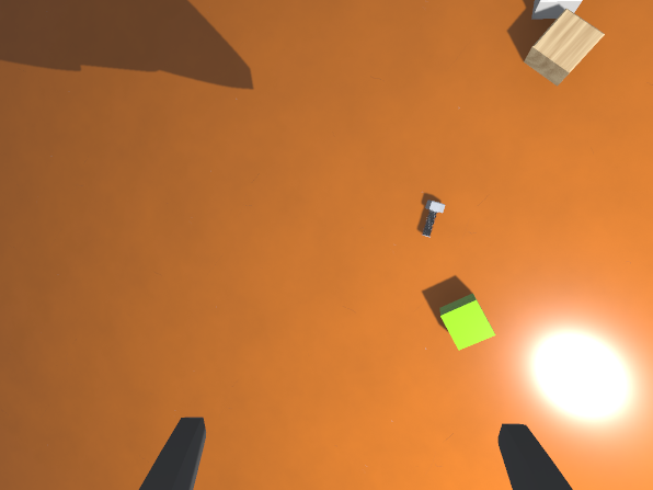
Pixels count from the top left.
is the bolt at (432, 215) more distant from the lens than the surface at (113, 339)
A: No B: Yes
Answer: A
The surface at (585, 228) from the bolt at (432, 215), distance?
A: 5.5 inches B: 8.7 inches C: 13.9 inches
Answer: A
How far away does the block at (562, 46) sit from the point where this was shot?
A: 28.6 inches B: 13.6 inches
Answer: B
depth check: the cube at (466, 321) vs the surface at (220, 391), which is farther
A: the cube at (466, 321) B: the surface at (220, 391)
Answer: B
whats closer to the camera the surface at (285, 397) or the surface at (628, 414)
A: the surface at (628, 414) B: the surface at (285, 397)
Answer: A
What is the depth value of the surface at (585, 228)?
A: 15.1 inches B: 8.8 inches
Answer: A
